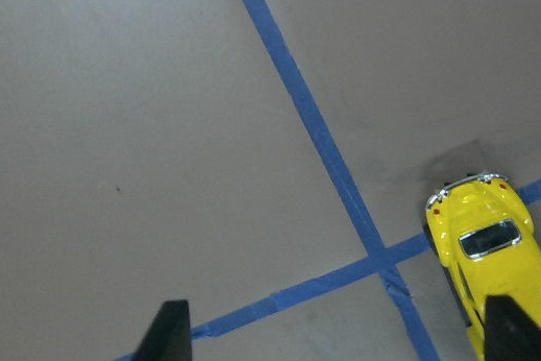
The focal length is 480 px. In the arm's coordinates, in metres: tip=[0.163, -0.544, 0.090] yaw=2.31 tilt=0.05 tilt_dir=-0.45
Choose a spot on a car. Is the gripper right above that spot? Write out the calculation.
Car: pixel (477, 227)
Spot straight below the gripper: (330, 224)
Gap right in the picture: about 0.068 m
Gap up in the picture: about 0.006 m
Picture right, in the arm's axes = (cos(yaw), sin(yaw)) = (cos(2.31), sin(2.31)) = (-0.674, 0.739)
Picture up, in the arm's axes = (-sin(yaw), cos(yaw)) = (-0.739, -0.674)
Move = gap right * picture right + gap up * picture up = 0.068 * (-0.674, 0.739) + 0.006 * (-0.739, -0.674) = (-0.050, 0.046) m
Goal = tip + move = (0.163, -0.544) + (-0.050, 0.046) = (0.113, -0.498) m
Length of the move = sqrt((-0.050)^2 + 0.046^2) = 0.068 m
Lined up (within 0.02 m)? 0.068 >= 0.02, so no
